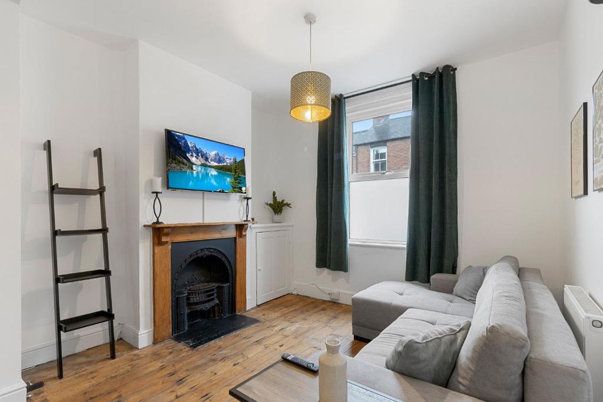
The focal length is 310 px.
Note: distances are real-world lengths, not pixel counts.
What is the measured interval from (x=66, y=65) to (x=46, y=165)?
0.89 metres

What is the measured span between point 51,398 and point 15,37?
7.55ft

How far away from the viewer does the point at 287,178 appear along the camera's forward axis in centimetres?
462

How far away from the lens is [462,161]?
3.26 metres

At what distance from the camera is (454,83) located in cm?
326

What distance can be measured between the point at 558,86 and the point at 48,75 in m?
4.41

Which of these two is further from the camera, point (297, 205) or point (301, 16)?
point (297, 205)

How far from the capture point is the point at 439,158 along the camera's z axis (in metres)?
3.29

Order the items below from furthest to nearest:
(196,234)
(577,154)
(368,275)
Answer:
(368,275) → (196,234) → (577,154)

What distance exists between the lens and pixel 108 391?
2.07 m

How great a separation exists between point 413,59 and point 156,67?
8.21 ft

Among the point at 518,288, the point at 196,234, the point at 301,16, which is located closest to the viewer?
the point at 518,288

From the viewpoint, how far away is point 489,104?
123 inches

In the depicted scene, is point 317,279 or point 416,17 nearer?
point 416,17

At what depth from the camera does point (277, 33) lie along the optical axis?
8.70 feet

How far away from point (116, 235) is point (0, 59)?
156 cm

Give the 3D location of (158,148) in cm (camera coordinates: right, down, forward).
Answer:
(-135, -50, 291)

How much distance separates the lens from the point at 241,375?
2256 mm

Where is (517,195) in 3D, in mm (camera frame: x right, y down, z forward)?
(2070, -51, 2971)

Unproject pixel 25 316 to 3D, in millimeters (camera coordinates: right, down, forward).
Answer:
(-2104, 883, 2357)

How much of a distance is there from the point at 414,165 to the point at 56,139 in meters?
3.39

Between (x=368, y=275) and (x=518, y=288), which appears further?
(x=368, y=275)

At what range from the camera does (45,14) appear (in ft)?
7.89
